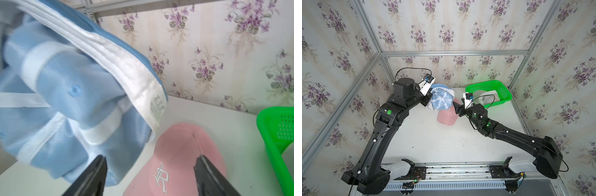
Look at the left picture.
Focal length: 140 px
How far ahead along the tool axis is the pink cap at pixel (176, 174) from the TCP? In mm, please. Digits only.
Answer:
112
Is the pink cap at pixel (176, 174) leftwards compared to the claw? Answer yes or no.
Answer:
No
